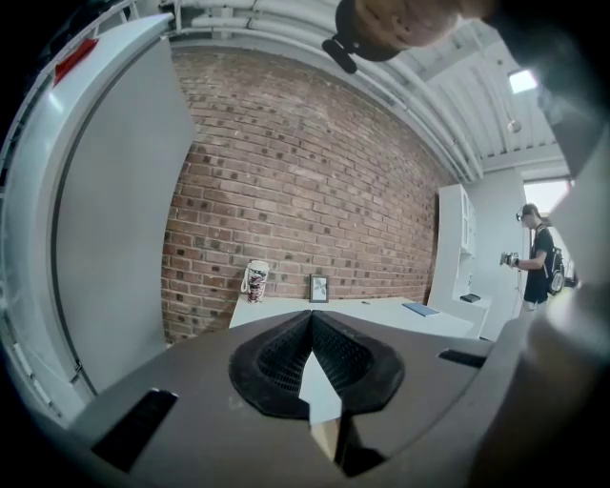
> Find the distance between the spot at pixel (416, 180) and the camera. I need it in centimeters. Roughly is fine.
It's 112 cm away.
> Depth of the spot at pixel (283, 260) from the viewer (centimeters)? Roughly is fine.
72 cm.
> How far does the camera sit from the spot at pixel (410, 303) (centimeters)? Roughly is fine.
Roughly 83 cm from the viewpoint.
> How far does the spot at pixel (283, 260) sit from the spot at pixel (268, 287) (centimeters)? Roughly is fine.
About 16 cm, straight-line.
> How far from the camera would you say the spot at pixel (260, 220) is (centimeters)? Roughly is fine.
Roughly 68 cm.
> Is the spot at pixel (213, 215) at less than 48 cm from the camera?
no
